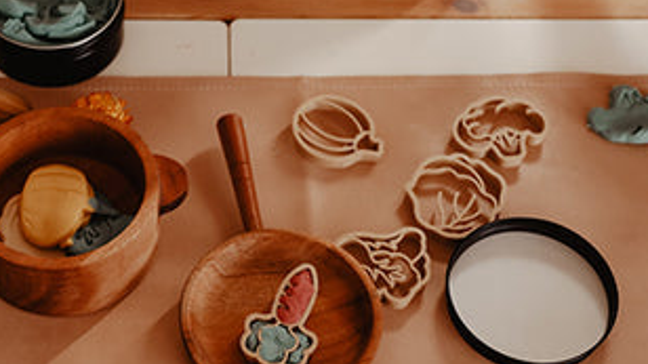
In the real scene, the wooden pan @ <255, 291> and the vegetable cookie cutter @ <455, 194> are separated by 13.2 cm, point to point.
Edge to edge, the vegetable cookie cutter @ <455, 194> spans 5.5 cm.
